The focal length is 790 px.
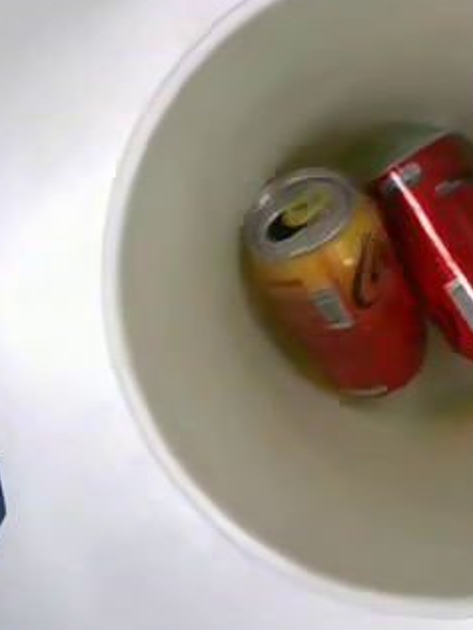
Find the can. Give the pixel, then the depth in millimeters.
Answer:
[330, 286], 356 millimeters

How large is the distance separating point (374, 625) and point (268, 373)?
205 mm

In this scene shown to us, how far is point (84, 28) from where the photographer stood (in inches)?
20.07

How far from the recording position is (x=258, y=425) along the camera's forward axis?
1.064 ft

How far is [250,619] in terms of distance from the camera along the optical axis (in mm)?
493

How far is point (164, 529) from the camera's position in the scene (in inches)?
19.78

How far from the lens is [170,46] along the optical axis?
0.50 m

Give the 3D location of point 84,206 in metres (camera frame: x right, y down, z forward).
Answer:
(-0.097, -0.071, 0.510)

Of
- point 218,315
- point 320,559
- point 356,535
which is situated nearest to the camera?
point 320,559

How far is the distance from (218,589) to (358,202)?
26.8 centimetres

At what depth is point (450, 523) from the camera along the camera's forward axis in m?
0.30

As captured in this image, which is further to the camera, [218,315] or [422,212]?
[422,212]

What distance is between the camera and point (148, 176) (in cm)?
26.9

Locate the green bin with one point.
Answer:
[166, 403]

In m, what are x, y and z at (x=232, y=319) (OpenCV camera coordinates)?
(-0.001, 0.002, 0.363)

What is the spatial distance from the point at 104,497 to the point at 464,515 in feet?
0.88

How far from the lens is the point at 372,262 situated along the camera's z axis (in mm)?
362

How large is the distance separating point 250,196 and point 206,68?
11.6 centimetres

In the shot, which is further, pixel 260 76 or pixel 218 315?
pixel 218 315
